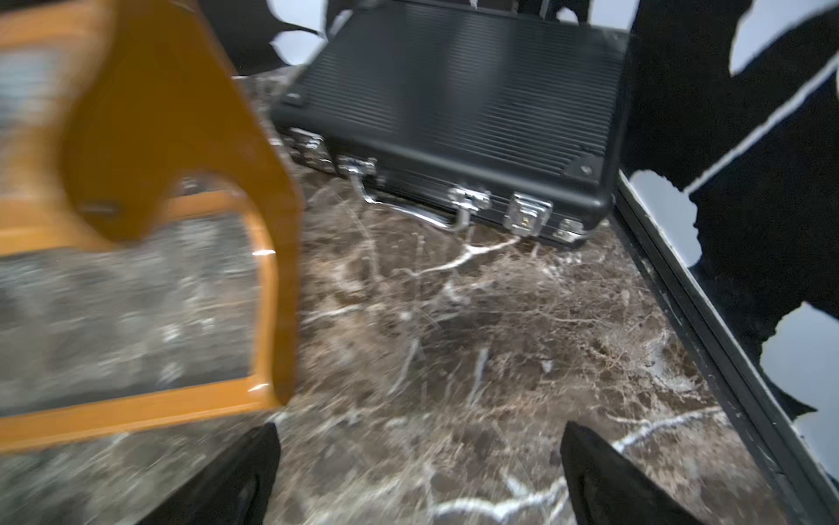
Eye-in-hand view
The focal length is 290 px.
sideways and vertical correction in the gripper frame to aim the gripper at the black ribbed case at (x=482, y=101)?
Right: 54 millimeters / up: 95 millimeters
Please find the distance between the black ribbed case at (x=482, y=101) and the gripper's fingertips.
About 246 millimeters
